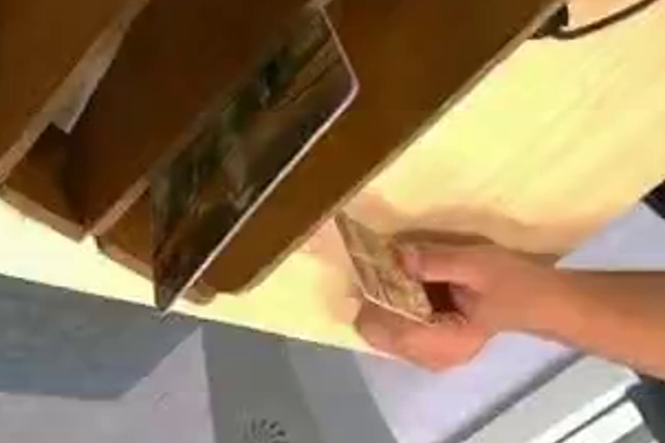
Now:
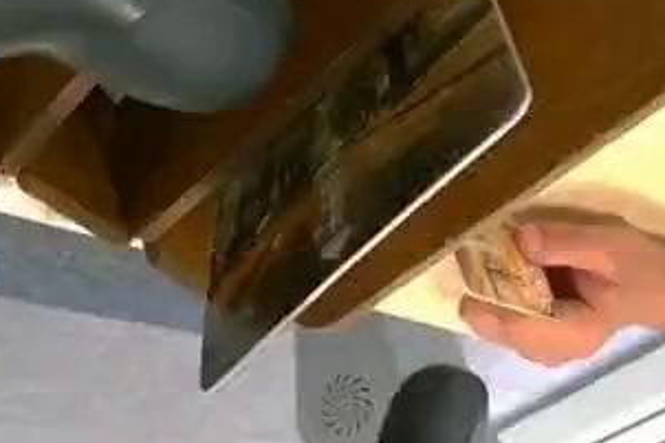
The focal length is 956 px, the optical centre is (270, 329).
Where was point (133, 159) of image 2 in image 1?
[79, 180]
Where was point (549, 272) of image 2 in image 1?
[428, 287]
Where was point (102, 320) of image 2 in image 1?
[17, 399]
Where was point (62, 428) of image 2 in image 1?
out of view
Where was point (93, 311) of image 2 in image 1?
[8, 390]
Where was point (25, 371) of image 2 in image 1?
out of view
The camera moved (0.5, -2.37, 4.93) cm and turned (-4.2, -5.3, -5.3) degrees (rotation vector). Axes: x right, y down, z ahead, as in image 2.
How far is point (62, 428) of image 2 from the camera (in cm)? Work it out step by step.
Same point in image 1: out of view, so can't triangulate
Estimated depth ≈ 245.2 cm
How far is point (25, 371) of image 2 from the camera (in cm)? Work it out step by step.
Same point in image 1: out of view, so can't triangulate
Estimated depth ≈ 212.9 cm
